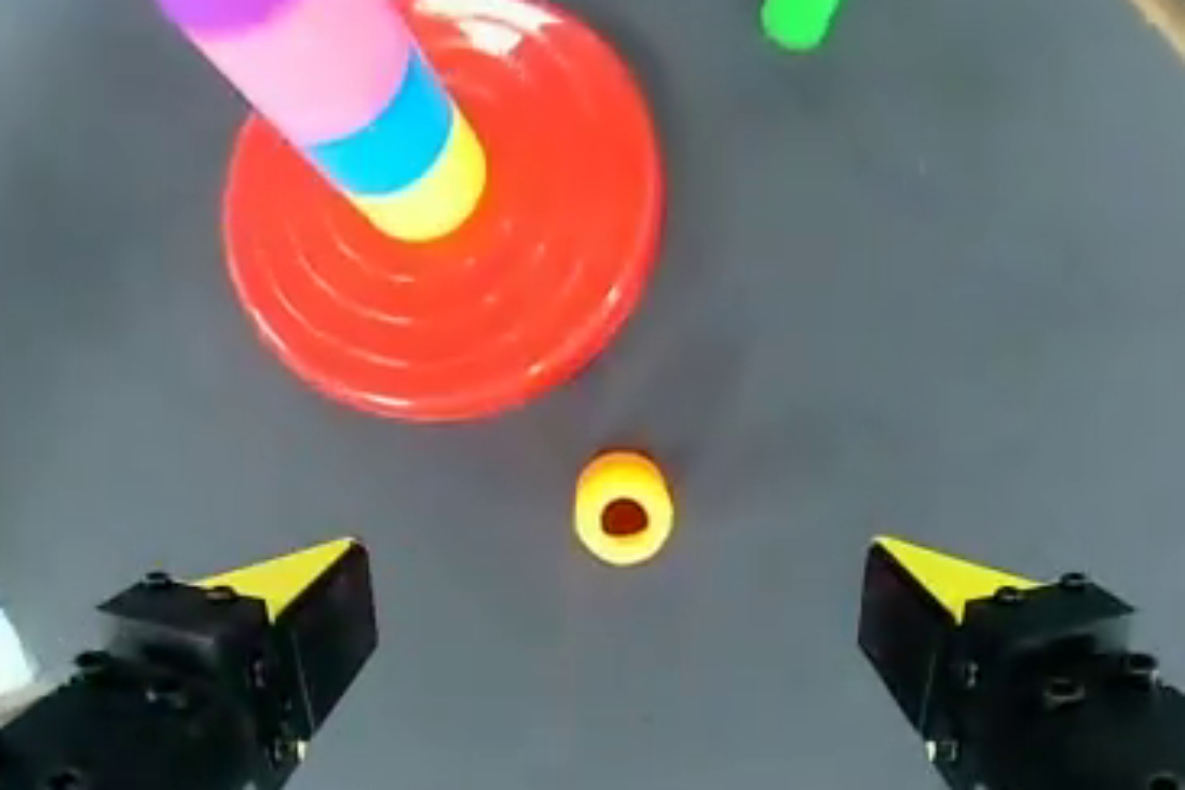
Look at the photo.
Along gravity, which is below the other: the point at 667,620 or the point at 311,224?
the point at 667,620
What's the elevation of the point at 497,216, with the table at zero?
22 millimetres
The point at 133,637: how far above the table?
184 millimetres
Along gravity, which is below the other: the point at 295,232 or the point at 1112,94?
the point at 1112,94
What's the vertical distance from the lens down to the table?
247 millimetres
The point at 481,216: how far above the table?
22 millimetres
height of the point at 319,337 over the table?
23 millimetres
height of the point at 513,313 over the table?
22 millimetres
